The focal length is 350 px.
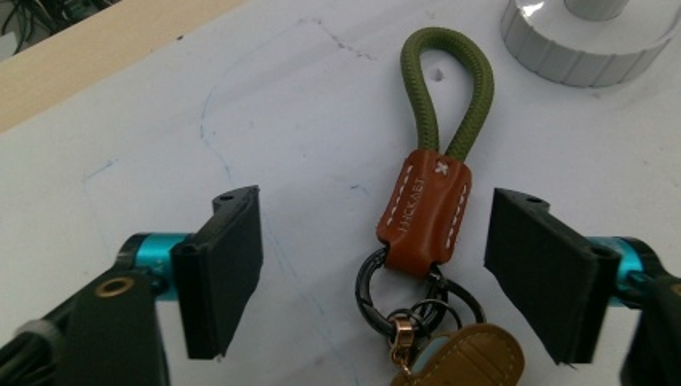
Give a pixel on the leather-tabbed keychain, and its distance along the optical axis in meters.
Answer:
[423,211], 0.108 meters

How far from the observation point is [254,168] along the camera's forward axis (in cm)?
13.7

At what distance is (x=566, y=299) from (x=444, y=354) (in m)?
0.038

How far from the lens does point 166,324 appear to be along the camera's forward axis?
0.338 feet

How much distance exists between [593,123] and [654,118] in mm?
21

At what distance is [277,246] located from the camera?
0.124 metres

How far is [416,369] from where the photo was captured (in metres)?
0.093

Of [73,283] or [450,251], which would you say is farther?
[73,283]

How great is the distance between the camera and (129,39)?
19.9cm

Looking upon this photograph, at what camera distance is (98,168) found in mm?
146

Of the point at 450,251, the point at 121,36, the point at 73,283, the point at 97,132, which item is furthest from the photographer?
the point at 121,36

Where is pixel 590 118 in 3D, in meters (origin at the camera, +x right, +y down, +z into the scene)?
(0.093, -0.028, 0.128)

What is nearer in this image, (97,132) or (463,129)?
(463,129)

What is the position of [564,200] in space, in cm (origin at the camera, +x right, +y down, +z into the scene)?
(7.6, 0.2, 11.8)

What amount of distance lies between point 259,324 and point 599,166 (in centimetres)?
12.9

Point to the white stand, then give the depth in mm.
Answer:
(587, 41), 123 mm

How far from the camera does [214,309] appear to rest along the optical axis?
68mm

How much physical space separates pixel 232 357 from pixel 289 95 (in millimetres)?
102

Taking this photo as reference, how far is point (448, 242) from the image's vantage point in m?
0.107
